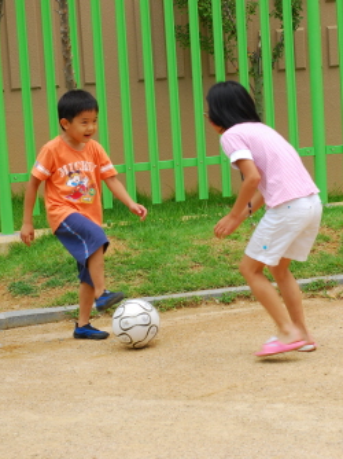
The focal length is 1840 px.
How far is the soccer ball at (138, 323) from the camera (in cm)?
1058.6
